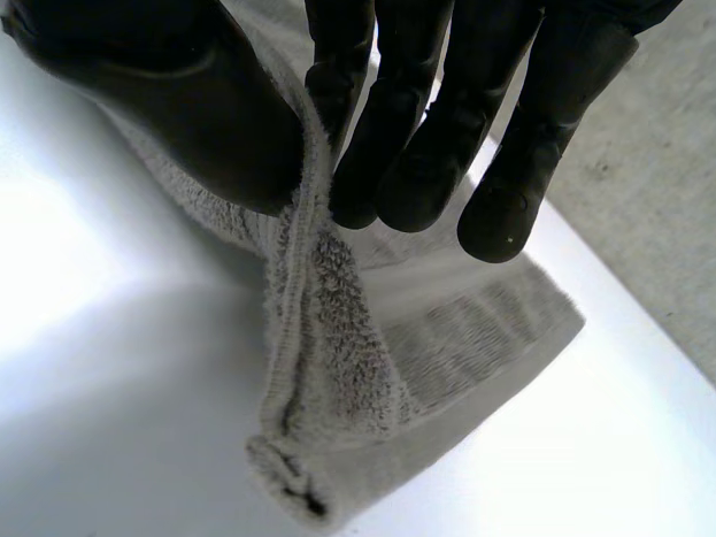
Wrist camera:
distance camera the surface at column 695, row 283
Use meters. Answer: Depth: 0.533 m.
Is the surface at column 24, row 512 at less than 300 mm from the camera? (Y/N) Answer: Y
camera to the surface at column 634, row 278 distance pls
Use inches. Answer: It's about 22.4 in away.
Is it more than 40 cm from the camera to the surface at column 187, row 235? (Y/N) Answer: N
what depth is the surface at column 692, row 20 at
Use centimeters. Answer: It's roughly 49.1 cm from the lens.
